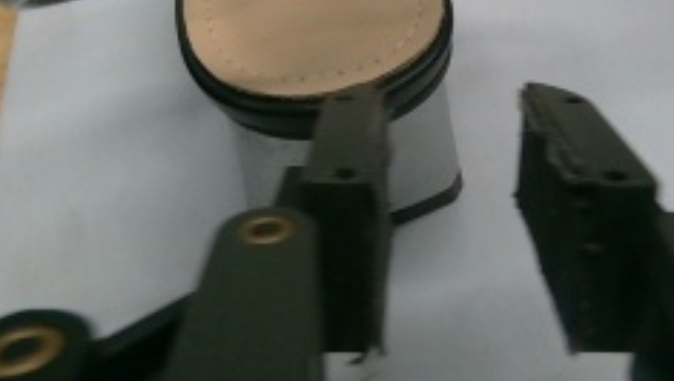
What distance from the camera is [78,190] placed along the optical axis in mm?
168

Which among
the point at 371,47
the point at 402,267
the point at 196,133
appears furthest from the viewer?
the point at 196,133

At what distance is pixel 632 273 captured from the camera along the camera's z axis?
0.077m

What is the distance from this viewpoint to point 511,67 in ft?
0.562

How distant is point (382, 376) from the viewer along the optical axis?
0.134m

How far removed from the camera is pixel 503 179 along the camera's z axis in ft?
0.504

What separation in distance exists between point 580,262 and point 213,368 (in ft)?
0.153

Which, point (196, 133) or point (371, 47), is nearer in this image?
point (371, 47)

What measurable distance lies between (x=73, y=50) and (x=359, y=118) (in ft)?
0.454

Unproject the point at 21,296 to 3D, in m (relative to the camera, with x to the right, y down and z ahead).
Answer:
(-0.072, 0.024, 0.155)

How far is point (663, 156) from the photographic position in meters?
0.151

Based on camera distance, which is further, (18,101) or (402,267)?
(18,101)

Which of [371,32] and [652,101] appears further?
[652,101]

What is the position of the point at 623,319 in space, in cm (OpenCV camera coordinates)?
(3.8, 1.7, 7.9)

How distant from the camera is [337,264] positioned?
0.080 meters

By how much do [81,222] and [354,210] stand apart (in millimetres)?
108

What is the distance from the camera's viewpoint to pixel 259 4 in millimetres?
121

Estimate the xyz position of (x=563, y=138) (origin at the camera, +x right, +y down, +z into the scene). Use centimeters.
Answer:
(3.2, -0.7, 8.5)

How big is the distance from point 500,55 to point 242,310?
133mm

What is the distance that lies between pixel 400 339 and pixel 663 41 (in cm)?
11.6

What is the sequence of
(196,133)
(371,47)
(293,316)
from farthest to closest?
(196,133) > (371,47) > (293,316)

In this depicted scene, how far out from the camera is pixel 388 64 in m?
0.104
